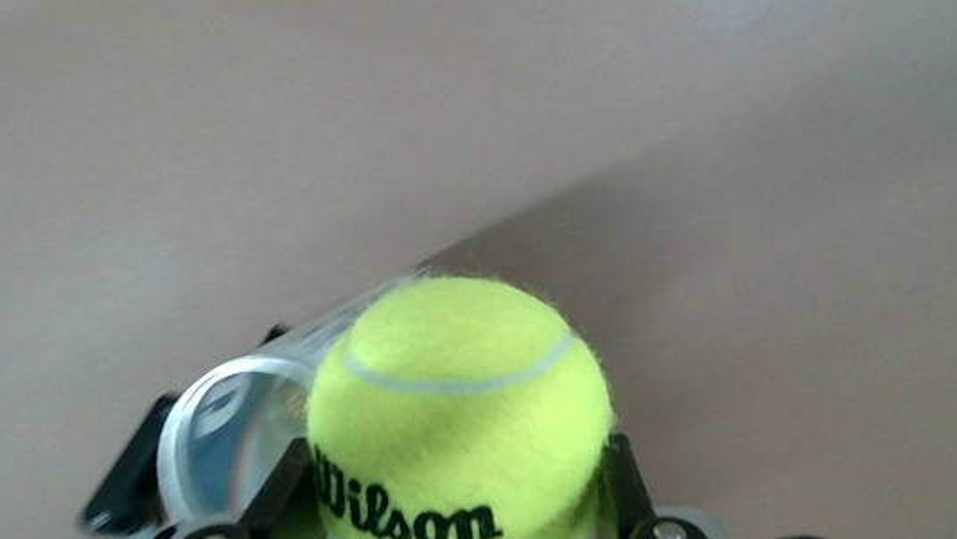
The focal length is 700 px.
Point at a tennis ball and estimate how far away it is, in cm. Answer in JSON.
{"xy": [458, 415], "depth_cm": 12.2}
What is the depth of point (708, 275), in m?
0.410
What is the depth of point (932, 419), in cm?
41.0
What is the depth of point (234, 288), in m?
0.438
